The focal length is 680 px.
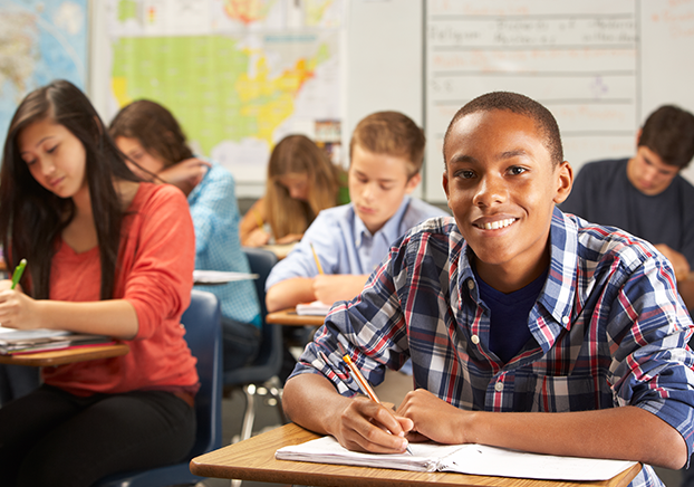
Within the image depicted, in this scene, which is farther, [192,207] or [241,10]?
[241,10]

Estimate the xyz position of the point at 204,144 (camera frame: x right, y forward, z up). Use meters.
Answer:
(-1.00, 4.76, 0.69)

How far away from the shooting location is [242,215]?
4.68m

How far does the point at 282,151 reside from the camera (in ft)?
12.5

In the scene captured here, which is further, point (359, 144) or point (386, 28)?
point (386, 28)

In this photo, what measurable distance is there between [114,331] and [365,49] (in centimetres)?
340

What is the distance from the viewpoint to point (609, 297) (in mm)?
953

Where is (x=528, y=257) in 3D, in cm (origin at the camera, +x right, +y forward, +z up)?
(28, 104, -2)

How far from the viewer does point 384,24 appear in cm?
444

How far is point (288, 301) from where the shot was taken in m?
2.20

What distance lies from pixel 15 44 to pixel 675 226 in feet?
14.4

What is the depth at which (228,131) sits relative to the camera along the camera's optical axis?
4715mm

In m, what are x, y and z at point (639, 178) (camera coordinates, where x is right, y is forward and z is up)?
(1.41, 3.26, 0.31)

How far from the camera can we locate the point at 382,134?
2291 millimetres

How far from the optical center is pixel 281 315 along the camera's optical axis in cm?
201

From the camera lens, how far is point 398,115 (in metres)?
2.41

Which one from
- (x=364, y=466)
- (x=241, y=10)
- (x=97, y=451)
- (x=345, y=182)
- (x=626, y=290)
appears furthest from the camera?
(x=241, y=10)

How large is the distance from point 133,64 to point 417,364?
4249mm

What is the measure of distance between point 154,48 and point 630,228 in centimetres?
335

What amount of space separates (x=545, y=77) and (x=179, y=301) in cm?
337

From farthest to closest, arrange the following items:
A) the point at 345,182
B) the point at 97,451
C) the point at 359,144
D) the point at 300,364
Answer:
the point at 345,182 → the point at 359,144 → the point at 97,451 → the point at 300,364

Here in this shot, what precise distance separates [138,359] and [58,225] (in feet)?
1.54

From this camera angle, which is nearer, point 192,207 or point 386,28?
point 192,207
